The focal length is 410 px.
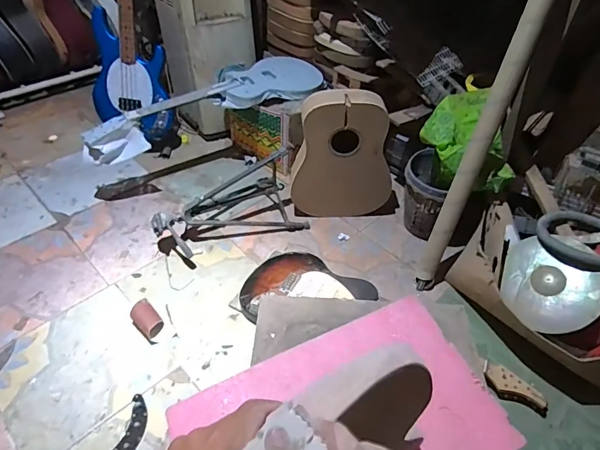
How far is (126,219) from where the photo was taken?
160.4cm

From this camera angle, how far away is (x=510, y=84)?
3.560ft

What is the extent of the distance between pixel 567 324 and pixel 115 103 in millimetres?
1808

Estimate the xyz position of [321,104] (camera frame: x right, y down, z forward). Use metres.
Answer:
(0.071, -0.385, 1.304)

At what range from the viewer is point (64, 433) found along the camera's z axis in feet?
3.516

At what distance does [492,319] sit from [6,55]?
2.355 meters

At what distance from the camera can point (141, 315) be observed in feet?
4.108

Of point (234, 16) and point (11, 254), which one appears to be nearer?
point (11, 254)

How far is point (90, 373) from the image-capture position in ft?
3.917

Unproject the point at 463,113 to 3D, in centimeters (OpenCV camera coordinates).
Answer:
(54.9, -37.5, 133.2)

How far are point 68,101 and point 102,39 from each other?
66.0cm

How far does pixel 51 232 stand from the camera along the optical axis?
1538 millimetres

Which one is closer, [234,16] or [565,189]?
[565,189]

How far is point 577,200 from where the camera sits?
1.290 meters

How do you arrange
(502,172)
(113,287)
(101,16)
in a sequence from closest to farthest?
1. (502,172)
2. (113,287)
3. (101,16)

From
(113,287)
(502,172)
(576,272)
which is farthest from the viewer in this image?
(113,287)

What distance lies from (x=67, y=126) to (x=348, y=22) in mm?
1447

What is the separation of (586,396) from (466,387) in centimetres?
63.9

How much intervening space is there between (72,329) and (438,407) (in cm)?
108.5

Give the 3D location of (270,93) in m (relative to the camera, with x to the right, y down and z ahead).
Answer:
(-0.114, -0.516, 1.618)

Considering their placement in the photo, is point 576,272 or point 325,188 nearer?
point 576,272

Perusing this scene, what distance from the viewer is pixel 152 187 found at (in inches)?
68.41

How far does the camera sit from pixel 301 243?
1.501 metres
